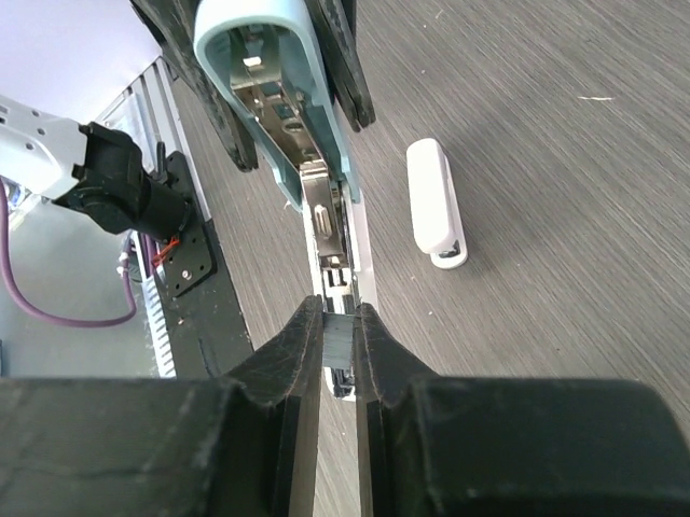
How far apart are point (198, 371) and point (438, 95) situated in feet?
1.205

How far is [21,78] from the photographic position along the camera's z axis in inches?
24.11

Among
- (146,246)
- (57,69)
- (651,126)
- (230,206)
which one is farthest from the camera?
(57,69)

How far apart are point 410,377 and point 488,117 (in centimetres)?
34.1

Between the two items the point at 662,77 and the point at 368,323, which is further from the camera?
the point at 662,77

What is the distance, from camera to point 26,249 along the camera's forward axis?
0.698 meters

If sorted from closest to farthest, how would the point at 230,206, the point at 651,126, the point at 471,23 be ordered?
the point at 651,126
the point at 471,23
the point at 230,206

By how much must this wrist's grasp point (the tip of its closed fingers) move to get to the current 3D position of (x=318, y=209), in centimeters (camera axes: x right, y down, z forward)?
(-0.8, -3.7, 1.7)

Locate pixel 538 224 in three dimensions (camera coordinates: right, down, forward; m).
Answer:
(0.148, -0.026, 0.323)

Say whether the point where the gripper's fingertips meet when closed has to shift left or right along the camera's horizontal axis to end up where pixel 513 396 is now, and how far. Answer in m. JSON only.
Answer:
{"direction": "right", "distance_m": 0.016}

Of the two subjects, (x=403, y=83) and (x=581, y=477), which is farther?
(x=403, y=83)

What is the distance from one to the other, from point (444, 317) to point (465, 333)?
21 mm

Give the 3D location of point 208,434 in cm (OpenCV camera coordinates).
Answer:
(-1.2, 1.5, 3.6)

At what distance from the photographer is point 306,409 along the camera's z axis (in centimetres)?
8.2

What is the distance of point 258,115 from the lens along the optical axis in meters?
0.122

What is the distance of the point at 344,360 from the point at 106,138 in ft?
1.226

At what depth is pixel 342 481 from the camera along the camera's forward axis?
340 millimetres

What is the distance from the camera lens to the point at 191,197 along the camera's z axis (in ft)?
1.695

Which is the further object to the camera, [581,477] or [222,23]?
[222,23]

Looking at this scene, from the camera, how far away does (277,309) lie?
16.48 inches

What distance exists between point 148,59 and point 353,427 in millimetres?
637

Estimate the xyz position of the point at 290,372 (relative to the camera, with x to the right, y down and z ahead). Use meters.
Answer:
(-0.011, 0.022, 0.083)

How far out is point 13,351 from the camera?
24.60 inches

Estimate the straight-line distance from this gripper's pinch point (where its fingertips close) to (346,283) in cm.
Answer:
3.0

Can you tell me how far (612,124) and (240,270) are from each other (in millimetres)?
364

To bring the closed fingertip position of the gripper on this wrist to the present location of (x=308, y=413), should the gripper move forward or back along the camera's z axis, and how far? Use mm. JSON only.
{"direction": "back", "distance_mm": 62}

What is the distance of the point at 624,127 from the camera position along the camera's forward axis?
313mm
